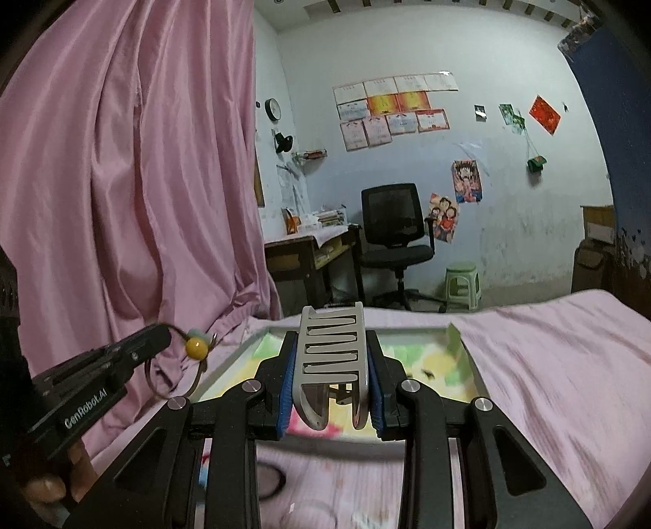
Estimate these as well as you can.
Input: Compared with point (162, 248), is point (327, 173) farther from the camera? Yes or no?
Output: yes
Input: Need the closer of point (345, 443) and point (503, 172) to the camera.
Output: point (345, 443)
Input: Point to a white-rimmed tray, then give the depth in feet.
Output: (434, 359), 1.1 feet
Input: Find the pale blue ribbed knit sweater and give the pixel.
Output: I'd need a view that shows the pale blue ribbed knit sweater, and this one doesn't.
